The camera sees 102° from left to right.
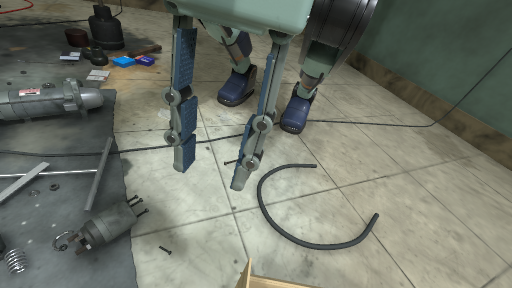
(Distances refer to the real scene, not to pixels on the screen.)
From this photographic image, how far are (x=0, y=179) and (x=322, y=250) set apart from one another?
0.637 m

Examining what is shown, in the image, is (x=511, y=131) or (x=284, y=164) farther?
(x=511, y=131)

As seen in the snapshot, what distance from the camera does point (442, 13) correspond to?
100.3cm

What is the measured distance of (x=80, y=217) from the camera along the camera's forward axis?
37.6 cm

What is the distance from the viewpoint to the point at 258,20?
11.2 centimetres

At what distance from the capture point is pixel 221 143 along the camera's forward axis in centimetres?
60.7

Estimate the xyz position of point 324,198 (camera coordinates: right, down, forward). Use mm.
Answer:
(174, 139, 535)

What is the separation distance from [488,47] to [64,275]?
149.9 cm

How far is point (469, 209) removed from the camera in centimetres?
62.1

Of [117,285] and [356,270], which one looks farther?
[356,270]

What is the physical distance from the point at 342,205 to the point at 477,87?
93.4cm

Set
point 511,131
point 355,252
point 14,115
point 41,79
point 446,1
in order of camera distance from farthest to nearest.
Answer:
point 446,1 > point 511,131 > point 41,79 > point 14,115 > point 355,252

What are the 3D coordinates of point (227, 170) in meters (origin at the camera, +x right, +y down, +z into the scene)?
(-0.073, 0.068, 0.537)

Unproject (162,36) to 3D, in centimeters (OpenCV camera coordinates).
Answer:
(-51.0, -58.6, 114.6)

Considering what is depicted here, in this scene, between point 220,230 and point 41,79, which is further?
point 41,79

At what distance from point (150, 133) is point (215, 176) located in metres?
0.228

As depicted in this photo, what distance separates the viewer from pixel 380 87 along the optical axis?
1.281 meters

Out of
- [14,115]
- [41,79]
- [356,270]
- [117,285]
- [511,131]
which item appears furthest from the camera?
[511,131]

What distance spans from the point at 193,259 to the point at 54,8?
1.530 m

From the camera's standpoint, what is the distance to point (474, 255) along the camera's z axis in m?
0.502

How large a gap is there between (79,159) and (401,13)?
1.580 m

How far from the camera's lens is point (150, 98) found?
0.698 metres

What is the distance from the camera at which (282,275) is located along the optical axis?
380 millimetres
